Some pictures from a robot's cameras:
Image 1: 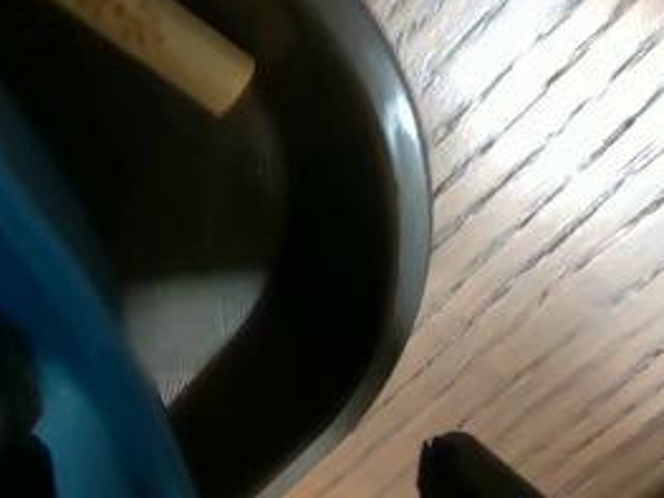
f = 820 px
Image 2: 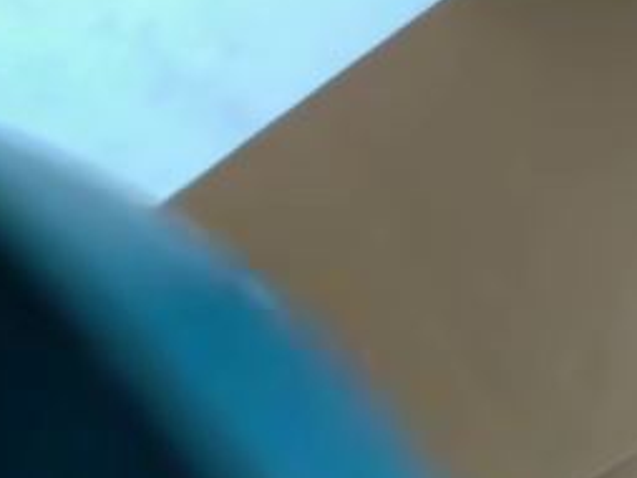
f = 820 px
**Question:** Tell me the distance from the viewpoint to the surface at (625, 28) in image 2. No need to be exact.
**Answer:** I'd estimate 0.68 m.

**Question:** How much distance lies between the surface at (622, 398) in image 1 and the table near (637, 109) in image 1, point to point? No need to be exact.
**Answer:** About 0.05 m.

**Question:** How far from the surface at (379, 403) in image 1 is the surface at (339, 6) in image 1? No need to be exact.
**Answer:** Best guess: 0.06 m.

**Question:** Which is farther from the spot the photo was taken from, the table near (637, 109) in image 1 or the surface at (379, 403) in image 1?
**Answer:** the surface at (379, 403) in image 1

